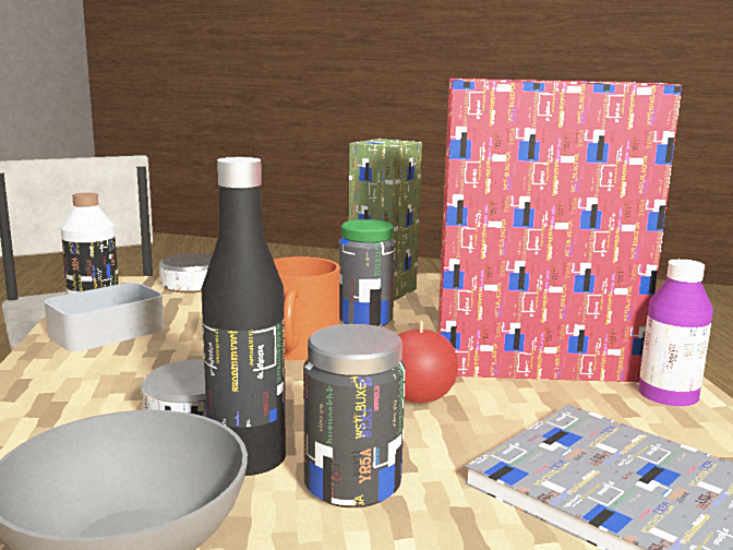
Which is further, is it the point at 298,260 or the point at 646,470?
the point at 298,260

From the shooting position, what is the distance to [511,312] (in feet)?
2.392

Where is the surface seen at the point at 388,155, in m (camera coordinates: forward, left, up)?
(0.924, -0.027, 0.146)

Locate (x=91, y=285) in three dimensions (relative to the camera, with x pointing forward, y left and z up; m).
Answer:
(0.944, 0.343, -0.013)

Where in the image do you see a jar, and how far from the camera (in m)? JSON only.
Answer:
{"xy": [367, 272], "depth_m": 0.853}

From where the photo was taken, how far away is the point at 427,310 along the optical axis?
0.948 metres

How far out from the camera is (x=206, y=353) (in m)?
0.552

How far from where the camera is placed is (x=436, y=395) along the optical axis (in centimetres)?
67.0

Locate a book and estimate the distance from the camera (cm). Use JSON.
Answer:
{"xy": [650, 491], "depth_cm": 52.6}

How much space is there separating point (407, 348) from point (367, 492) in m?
0.173

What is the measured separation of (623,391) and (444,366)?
19.1 cm

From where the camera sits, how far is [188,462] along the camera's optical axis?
53.3cm

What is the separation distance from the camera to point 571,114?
676mm

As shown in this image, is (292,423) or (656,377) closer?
(292,423)

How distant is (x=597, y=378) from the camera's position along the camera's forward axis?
29.29 inches

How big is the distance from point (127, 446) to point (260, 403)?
0.321ft

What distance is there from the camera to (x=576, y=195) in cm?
69.6

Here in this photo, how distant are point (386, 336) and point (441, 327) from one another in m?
0.217

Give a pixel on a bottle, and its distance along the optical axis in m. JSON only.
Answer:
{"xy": [244, 322], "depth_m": 0.532}

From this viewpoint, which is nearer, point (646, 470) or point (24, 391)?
point (646, 470)
